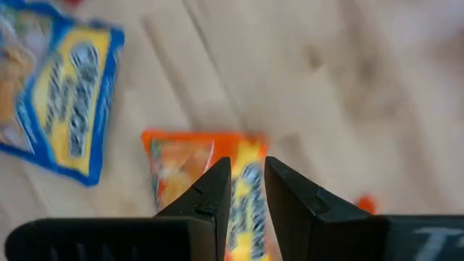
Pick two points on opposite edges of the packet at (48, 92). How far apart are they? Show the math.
Actual size ≈ 13.1 cm
Endpoints: (36, 163), (62, 16)
Size in pixels = √((62 - 36)² + (163 - 16)²) = 149 px
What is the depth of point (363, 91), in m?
0.210
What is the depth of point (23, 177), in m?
0.243
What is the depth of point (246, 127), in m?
0.221
